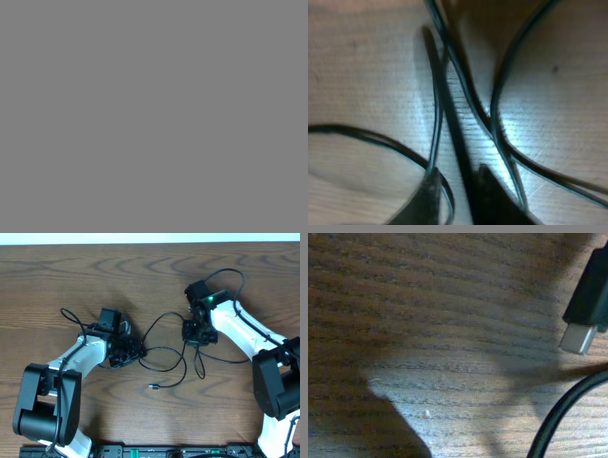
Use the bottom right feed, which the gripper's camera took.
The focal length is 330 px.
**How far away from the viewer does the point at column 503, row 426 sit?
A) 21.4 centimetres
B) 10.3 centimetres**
B)

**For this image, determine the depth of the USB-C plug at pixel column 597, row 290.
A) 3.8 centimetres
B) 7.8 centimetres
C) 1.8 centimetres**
B)

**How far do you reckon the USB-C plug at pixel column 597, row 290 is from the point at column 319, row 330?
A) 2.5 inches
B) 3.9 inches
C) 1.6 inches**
A)

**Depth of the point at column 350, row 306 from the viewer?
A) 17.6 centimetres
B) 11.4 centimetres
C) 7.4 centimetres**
C)

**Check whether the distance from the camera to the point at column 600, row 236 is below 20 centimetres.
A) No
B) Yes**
B)

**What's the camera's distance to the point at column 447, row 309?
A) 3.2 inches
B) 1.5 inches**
A)

